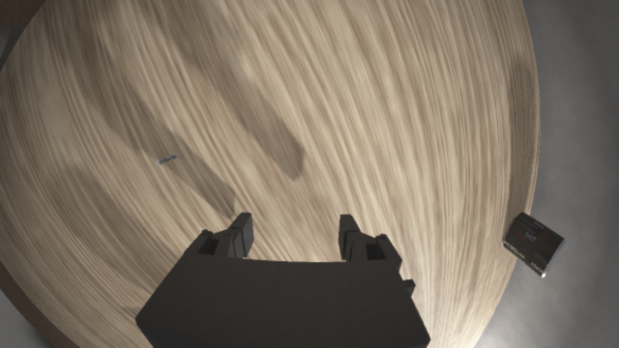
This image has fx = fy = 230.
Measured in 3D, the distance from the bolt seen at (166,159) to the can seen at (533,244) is 474 mm.
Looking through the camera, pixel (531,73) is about 183 mm away.
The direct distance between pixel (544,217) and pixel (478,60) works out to 378 mm.
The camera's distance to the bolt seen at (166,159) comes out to 139 mm.
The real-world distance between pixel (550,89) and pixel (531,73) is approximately 61 mm.
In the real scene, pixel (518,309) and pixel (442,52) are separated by 737 mm, point to point.
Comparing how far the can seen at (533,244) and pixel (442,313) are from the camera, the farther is pixel (442,313).
